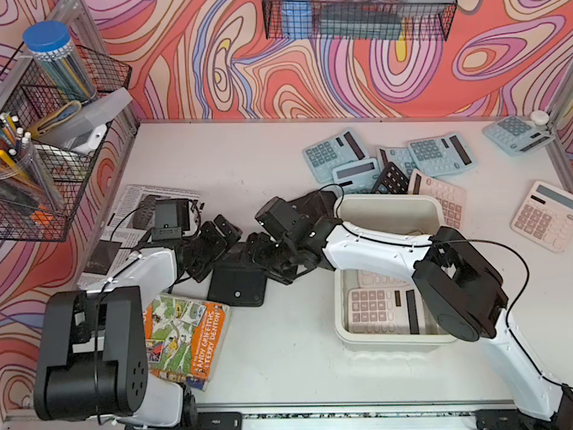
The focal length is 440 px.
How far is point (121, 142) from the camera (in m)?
1.22
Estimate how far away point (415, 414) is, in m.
0.79
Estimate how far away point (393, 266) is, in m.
0.60
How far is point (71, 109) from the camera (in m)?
0.77
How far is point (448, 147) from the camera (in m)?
1.13
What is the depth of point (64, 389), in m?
0.43
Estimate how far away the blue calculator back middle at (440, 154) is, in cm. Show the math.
Real size ~ 14.6 cm
Endpoints: (414, 161), (467, 148)
Size in pixels = sqrt((467 - 414)**2 + (161 - 148)**2) = 55 px
Depth = focal length * real size / size in pixels = 440 * 14.6 / 55 = 116.8 cm
